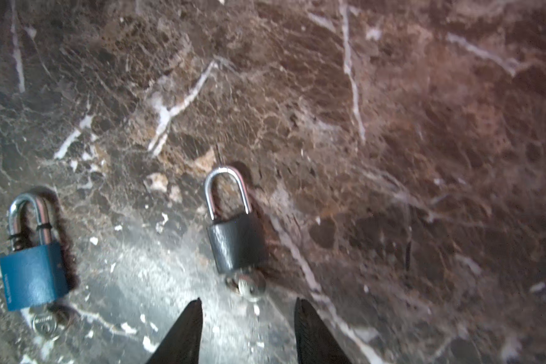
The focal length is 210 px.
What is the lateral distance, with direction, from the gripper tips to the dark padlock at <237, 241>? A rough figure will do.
Left: 4 mm
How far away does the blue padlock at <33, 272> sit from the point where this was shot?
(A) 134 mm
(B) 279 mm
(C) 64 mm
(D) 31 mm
(A)
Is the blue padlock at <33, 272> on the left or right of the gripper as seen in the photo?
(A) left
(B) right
(A)
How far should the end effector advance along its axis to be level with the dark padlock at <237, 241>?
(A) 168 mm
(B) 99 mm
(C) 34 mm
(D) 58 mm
(C)
